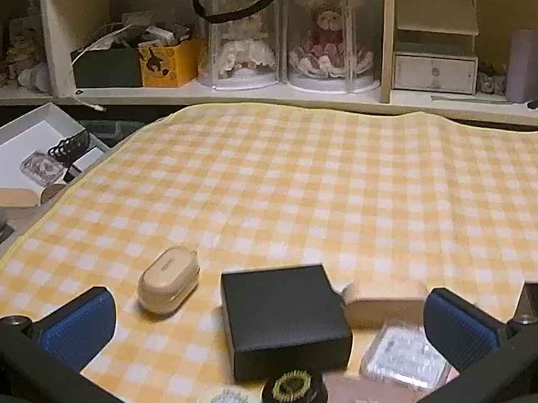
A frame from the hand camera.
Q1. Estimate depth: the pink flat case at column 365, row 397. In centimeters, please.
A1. 33.1

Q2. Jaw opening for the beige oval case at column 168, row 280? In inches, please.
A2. 1.9

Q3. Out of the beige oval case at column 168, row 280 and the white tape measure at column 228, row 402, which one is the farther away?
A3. beige oval case

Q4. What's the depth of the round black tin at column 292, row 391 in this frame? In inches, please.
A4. 12.8

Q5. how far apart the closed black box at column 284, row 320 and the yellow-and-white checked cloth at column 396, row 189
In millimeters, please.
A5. 304

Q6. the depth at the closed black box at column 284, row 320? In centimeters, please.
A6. 37.7

